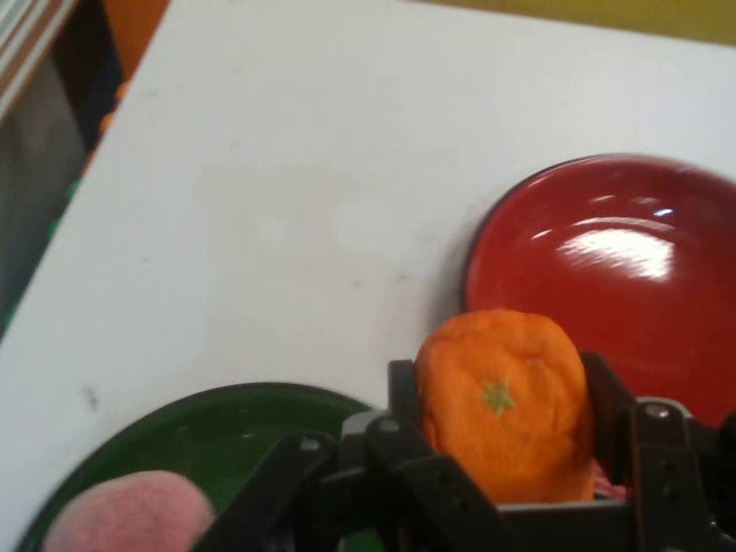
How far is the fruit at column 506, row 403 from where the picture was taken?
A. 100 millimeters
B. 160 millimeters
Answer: B. 160 millimeters
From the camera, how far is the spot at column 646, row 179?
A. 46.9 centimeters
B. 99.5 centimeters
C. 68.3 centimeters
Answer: A. 46.9 centimeters
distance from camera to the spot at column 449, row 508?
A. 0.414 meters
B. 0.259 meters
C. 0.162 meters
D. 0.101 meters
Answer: D. 0.101 meters
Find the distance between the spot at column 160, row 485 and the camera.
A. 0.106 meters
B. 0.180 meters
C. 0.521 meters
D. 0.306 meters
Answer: D. 0.306 meters
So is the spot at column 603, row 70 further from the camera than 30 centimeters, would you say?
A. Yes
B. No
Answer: A. Yes
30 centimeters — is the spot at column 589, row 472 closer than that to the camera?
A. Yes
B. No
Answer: A. Yes
